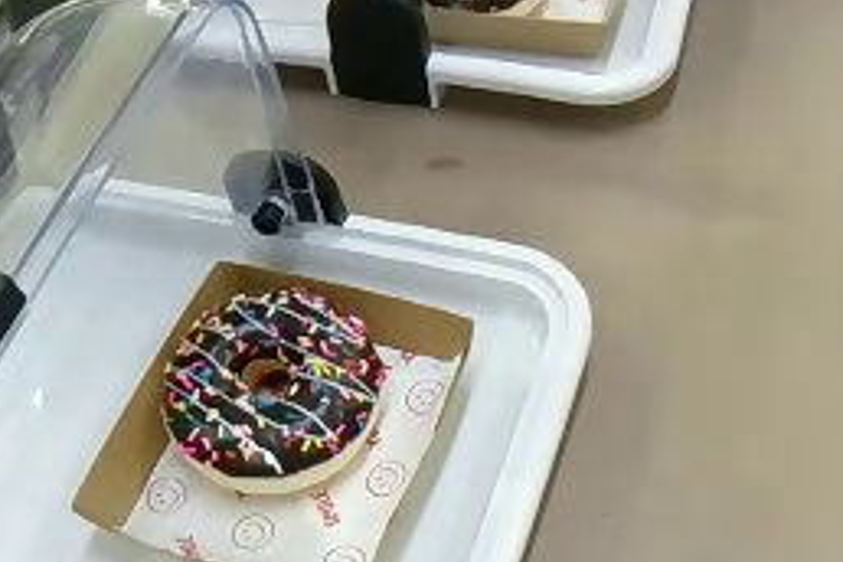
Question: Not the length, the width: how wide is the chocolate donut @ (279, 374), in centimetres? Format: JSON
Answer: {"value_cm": 9.2}

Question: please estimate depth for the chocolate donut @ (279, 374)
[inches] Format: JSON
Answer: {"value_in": 19.5}

